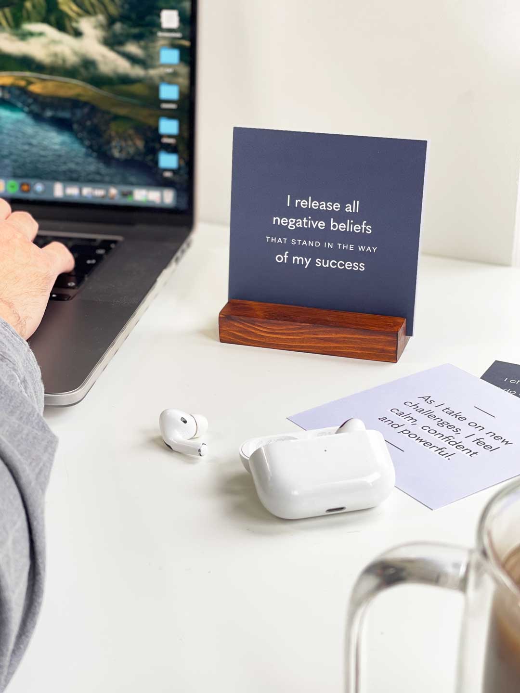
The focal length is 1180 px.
**Question:** How far from the camera would you say the white earbud at pixel (x=183, y=431) is (centimeters)? Number only.
**Answer:** 49.7

**Question:** Guess how far the dark blue card on desk at pixel (x=326, y=220) is from the lens. [centimeters] Number only.
**Answer:** 57.4

**Question:** Would you say the wooden card stand or the surface at (x=201, y=559) is farther from the camera?
**Answer:** wooden card stand

**Question:** how far away is the white airpods case from the camera in this shot
[centimeters] Number only.
**Answer:** 45.5

**Question:** Which of the surface at (x=243, y=328) and the surface at (x=243, y=78) is at the greater distance from the camera?
**Answer:** surface at (x=243, y=78)

**Question:** Looking at this photo, what's the depth of the laptop keyboard (centimeters)? Number only.
**Answer:** 65.1

**Question:** what is distance between the white airpods case at pixel (x=319, y=471) and the dark blue card on desk at pixel (x=326, y=220)
[centimeters] Number only.
**Answer:** 16.2

